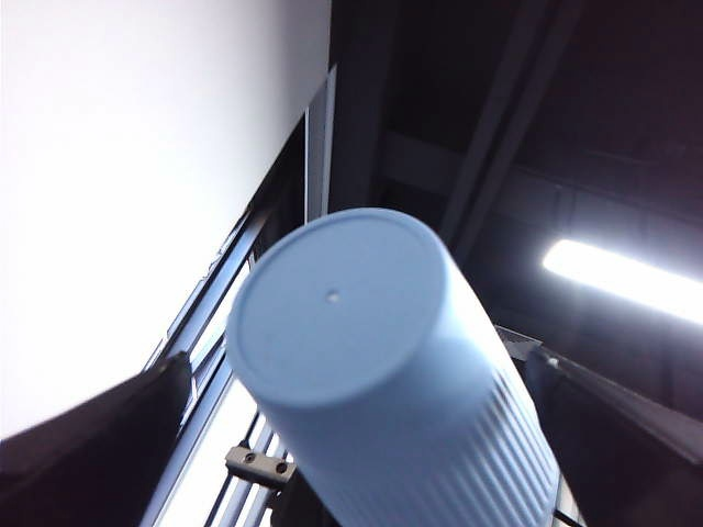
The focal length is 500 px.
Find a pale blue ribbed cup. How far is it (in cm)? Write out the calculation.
Location: (363, 329)
Edge pixels: (294, 456), (496, 331)
Apparent size = sqrt((496 - 294)**2 + (456 - 331)**2) = 238 px
True size ~ 5.3 cm
Depth = focal length * true size / apparent size = 500 * 5.3 / 238 = 11.1 cm
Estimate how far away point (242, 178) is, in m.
1.483
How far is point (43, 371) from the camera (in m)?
0.947
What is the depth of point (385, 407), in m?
0.097
